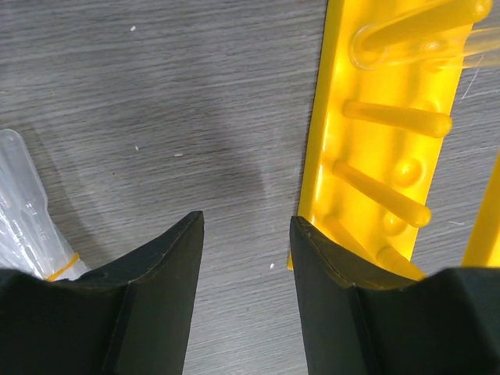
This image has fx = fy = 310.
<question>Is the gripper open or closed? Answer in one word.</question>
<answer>Open</answer>
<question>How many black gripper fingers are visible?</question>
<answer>Two</answer>
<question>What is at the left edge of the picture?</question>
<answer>A clear plastic tube-like object</answer>
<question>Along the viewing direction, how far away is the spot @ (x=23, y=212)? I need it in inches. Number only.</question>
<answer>5.4</answer>
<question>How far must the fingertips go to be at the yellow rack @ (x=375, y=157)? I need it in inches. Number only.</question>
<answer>3.2</answer>
